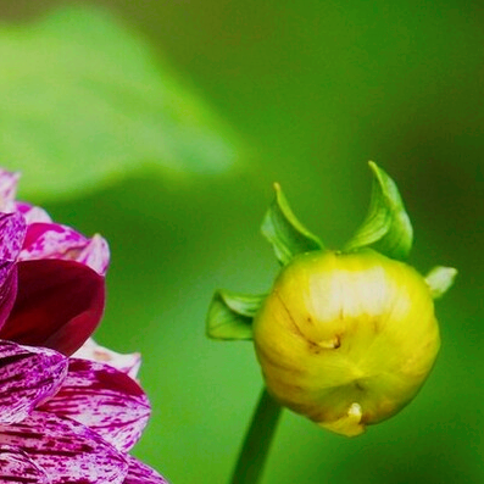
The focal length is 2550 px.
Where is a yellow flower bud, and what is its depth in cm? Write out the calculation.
Pixel: (346, 337)
Edge pixels: (271, 393), (426, 282)
Apparent size = sqrt((426 - 271)^2 + (393 - 282)^2) = 191 px
Real size ≈ 2.2 cm
Distance from the camera = focal length * real size / apparent size = 2550 * 2.2 / 191 = 29.4 cm
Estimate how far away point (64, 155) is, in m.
0.43
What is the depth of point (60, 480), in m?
0.30
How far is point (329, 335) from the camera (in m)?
0.30
